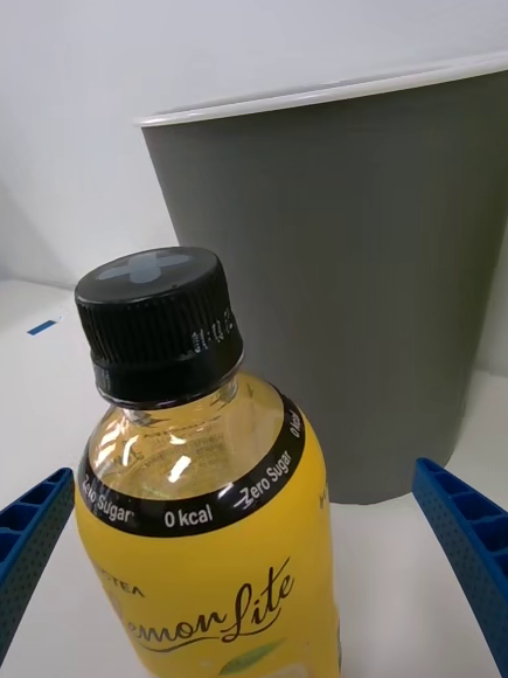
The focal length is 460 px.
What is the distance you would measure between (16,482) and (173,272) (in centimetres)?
32.8

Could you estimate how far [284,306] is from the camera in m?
0.216

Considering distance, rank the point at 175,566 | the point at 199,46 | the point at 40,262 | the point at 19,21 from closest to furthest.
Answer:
1. the point at 175,566
2. the point at 199,46
3. the point at 19,21
4. the point at 40,262

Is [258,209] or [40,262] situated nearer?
[258,209]

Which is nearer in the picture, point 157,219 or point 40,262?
point 157,219

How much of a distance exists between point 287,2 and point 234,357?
1.120 ft

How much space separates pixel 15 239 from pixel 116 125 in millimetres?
331

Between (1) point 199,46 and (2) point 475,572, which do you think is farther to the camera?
(1) point 199,46

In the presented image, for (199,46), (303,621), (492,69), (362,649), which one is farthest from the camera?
(199,46)

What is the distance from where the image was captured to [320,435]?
25.8 cm

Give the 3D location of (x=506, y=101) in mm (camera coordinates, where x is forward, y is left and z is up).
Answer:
(174, -95, 90)

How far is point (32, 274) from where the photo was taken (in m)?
0.745

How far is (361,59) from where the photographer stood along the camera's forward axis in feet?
1.048

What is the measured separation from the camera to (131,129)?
0.483 meters

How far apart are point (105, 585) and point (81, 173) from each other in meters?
0.559

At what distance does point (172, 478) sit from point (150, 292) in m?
0.038

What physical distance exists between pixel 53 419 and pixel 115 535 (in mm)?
354

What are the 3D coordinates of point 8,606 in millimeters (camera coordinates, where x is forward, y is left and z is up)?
(97, 53, -58)

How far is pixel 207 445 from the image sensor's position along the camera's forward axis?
0.308 feet

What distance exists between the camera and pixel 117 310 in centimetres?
8.0

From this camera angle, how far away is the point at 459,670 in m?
0.201

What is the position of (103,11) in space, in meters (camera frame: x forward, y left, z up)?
(0.431, 0.143, 0.311)

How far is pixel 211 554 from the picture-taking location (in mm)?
89
